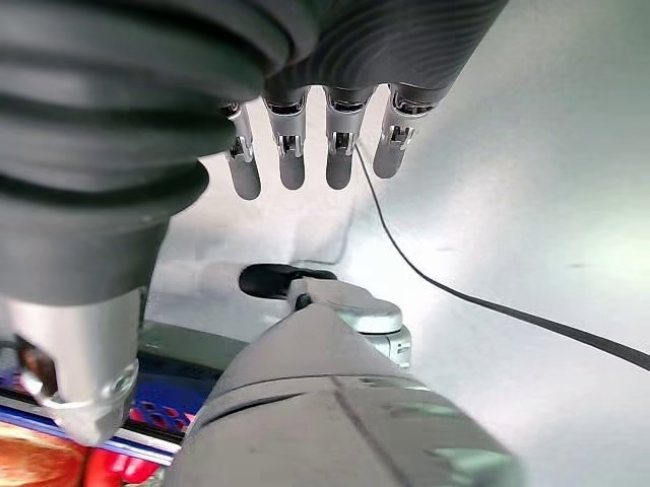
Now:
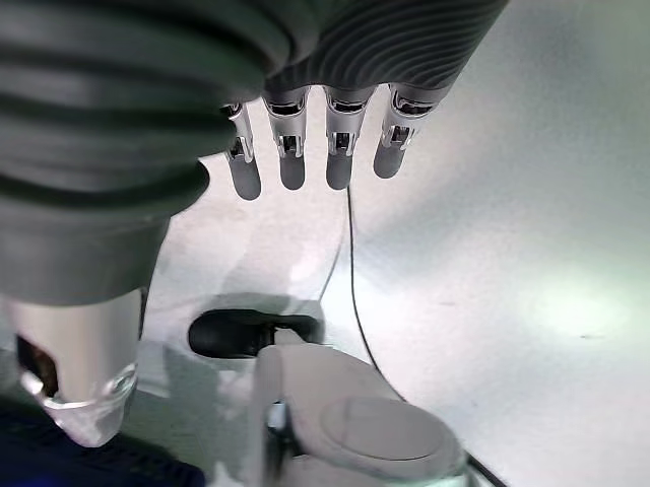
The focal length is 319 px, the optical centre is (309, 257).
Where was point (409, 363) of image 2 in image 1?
[415, 300]
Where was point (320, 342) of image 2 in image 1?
[339, 289]
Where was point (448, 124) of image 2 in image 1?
hidden
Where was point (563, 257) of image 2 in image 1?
[548, 196]
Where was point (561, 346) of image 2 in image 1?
[550, 275]
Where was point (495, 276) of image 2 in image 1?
[485, 220]
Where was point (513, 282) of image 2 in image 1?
[502, 224]
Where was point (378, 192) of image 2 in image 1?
hidden
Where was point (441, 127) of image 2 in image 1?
hidden
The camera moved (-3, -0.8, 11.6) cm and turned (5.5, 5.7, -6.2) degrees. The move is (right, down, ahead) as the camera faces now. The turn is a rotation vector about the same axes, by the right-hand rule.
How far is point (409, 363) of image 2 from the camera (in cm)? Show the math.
Same point in image 1: (415, 300)
Lens distortion: small
With the camera's turn undone = (415, 300) rotated by (-5.5, -5.7, 6.2) degrees = (376, 340)
Parallax in x = 376 − 409 = -33 px
Pixels from centre = 376 − 309 = 67 px
Depth = (focal length × move right − pixels from centre × move ahead) ÷ parallax = (319 × (-3) − 67 × 11.6) ÷ (-33) = (-957 − 777.2) ÷ (-33) = -1734.2 ÷ (-33) = 52.6 cm
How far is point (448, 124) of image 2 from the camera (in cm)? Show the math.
Same point in image 1: hidden, so can't triangulate
Depth ≈ 53.0 cm
